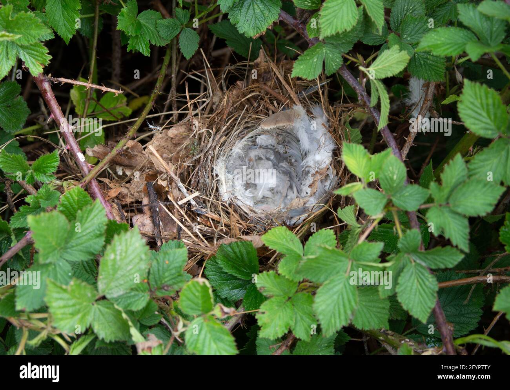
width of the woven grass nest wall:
5.2 inches
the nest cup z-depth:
14.2 inches
